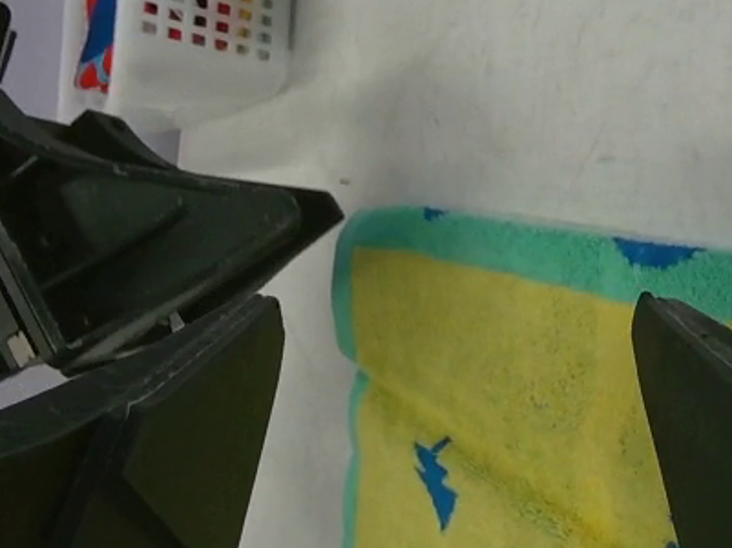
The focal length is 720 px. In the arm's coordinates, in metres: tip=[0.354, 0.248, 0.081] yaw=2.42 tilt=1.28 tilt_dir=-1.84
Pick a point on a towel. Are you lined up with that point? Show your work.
Towel: pixel (508, 525)
Going straight down, the gripper lands at: (678, 309)
Offset right in the picture ≈ -0.075 m
Offset up in the picture ≈ -0.070 m
Picture right, in the arm's axes = (cos(yaw), sin(yaw)) = (cos(2.42), sin(2.42)) = (-0.751, 0.661)
Picture up, in the arm's axes = (-sin(yaw), cos(yaw)) = (-0.661, -0.751)
Move = offset right × picture right + offset up × picture up = -0.075 × (-0.751, 0.661) + (-0.070) × (-0.661, -0.751) = (0.103, 0.003) m
New position = tip + move = (0.354, 0.248) + (0.103, 0.003) = (0.457, 0.251) m
Length of the move = √(0.103² + 0.003²) = 0.103 m
Lined up (within 0.02 m)? 0.103 ≥ 0.02, so no
